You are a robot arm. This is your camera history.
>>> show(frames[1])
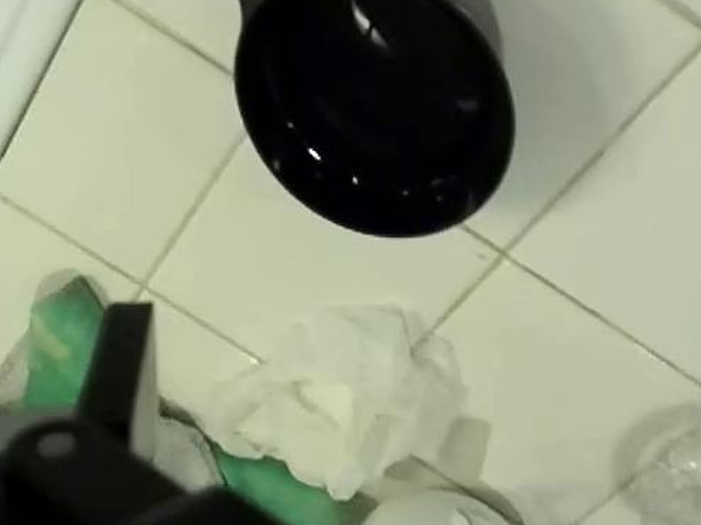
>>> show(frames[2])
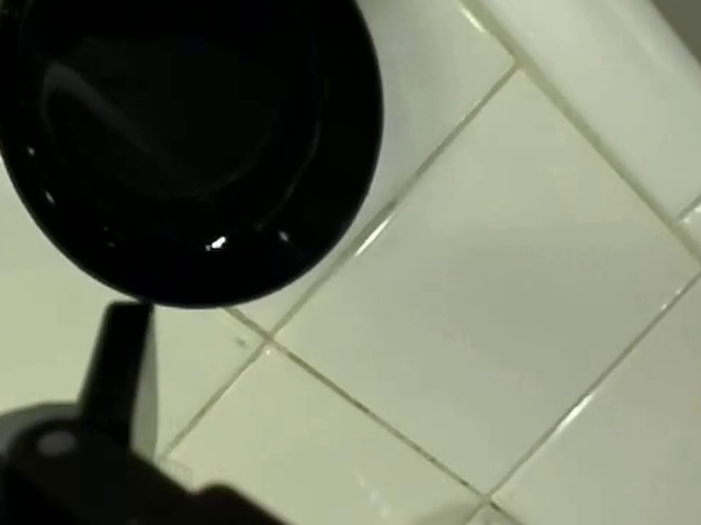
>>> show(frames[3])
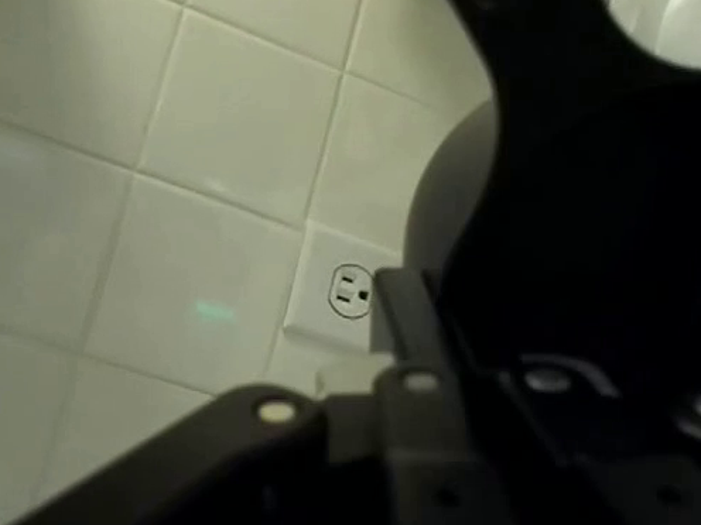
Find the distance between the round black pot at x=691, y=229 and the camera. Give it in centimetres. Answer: 18.8 cm
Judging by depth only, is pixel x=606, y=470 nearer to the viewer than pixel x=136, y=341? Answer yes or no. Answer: yes
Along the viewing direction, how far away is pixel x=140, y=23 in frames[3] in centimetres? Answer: 64.1 cm
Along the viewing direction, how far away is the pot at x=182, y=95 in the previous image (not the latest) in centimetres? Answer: 25.3 cm
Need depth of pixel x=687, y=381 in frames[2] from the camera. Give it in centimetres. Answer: 39.0 cm
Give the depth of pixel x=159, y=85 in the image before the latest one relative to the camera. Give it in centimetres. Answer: 24.9 cm
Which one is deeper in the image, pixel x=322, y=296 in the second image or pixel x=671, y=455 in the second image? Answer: pixel x=671, y=455 in the second image
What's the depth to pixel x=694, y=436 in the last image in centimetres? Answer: 12.2 cm
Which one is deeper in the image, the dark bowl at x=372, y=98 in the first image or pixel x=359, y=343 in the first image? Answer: pixel x=359, y=343 in the first image
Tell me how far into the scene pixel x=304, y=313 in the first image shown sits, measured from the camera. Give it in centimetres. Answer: 45.6 cm
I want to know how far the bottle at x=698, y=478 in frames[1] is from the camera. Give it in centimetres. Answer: 44.7 cm
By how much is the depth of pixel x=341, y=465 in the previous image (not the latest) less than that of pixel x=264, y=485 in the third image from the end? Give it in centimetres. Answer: 15.2 cm
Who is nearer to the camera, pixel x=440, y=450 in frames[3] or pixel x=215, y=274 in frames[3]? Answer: pixel x=440, y=450 in frames[3]
